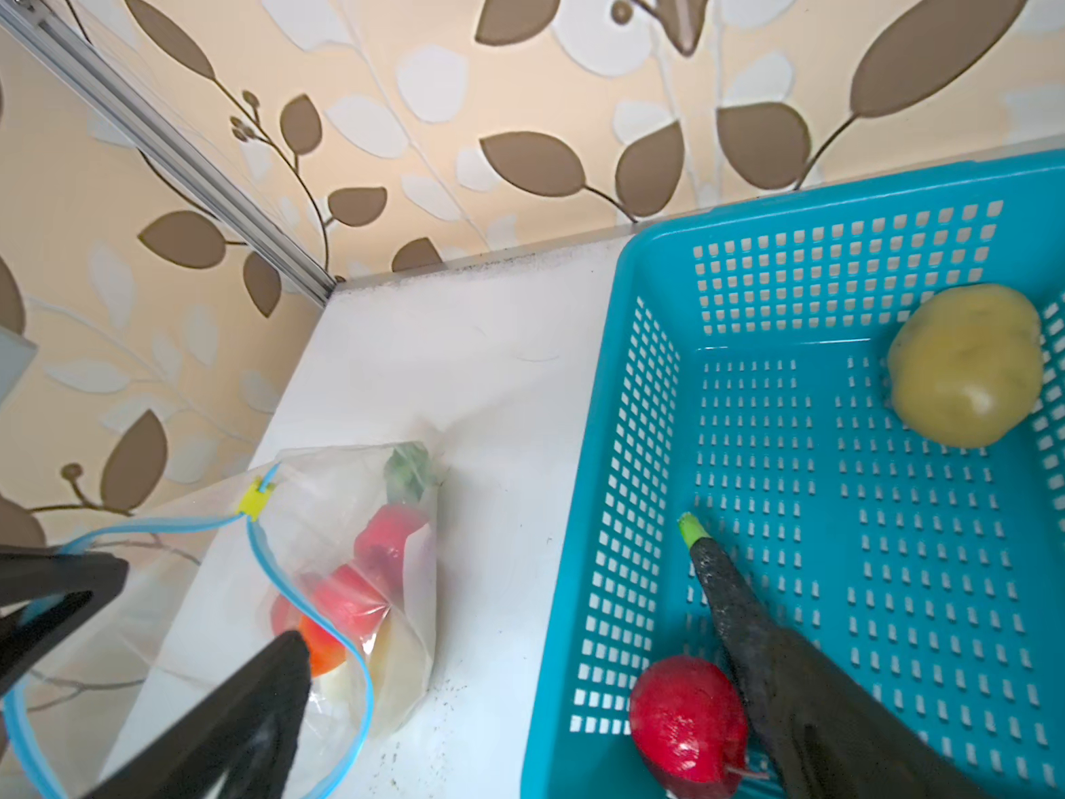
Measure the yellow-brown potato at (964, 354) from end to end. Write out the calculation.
Real size ≈ 9.0 cm
Edges: (960, 287), (971, 447)
Size in pixels = √((971 − 960)² + (447 − 287)²) = 160 px
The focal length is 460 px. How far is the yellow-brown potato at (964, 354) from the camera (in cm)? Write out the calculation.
Distance from the camera = focal length × real size / size in pixels = 460 × 9.0 / 160 = 25.9 cm
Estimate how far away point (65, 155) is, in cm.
49.4
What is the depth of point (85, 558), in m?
0.18
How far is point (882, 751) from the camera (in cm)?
6.4
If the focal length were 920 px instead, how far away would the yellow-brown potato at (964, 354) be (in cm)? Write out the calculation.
Distance from the camera = focal length × real size / size in pixels = 920 × 9.0 / 160 = 51.8 cm
